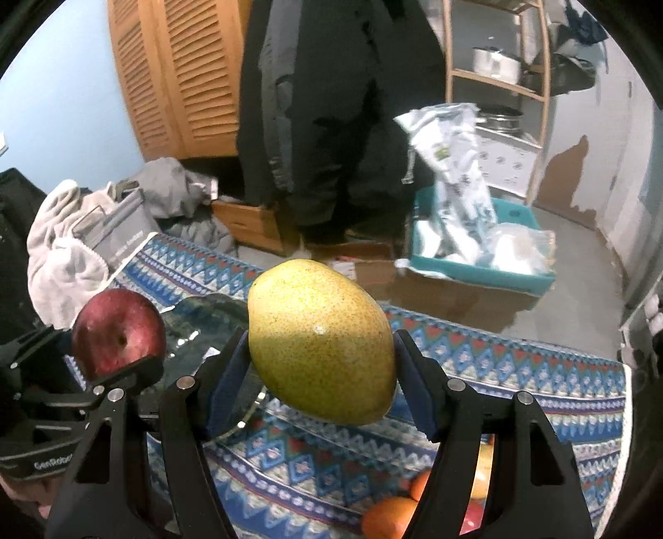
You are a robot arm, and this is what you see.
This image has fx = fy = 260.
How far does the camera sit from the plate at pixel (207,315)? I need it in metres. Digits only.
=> 0.41
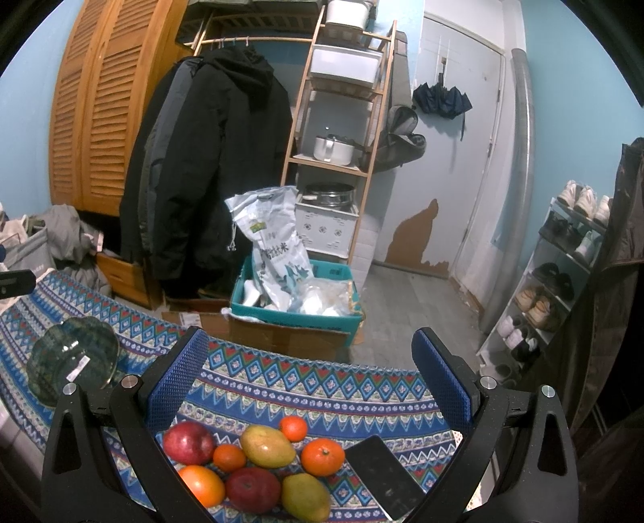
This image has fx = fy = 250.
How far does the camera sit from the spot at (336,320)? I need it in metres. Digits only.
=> 0.64
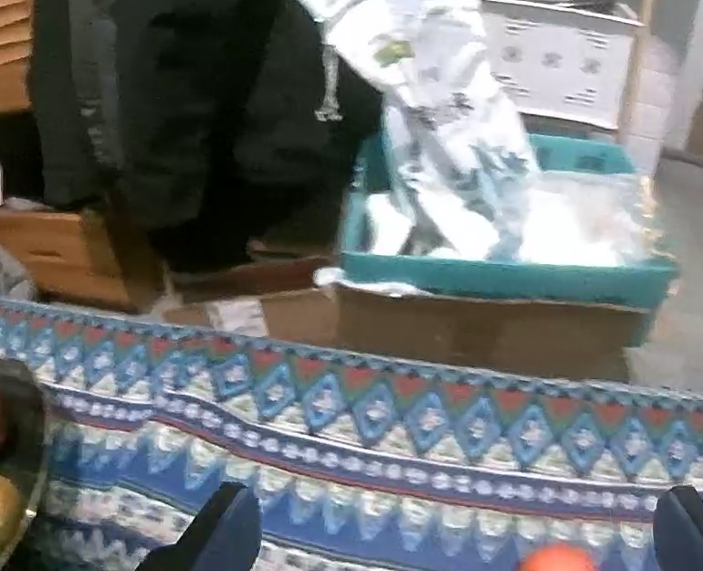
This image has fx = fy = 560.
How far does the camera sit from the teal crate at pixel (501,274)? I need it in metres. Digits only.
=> 0.54
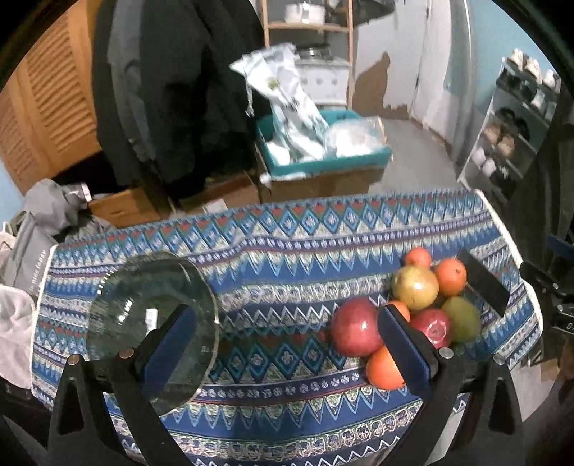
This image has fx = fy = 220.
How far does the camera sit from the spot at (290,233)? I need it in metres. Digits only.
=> 0.35
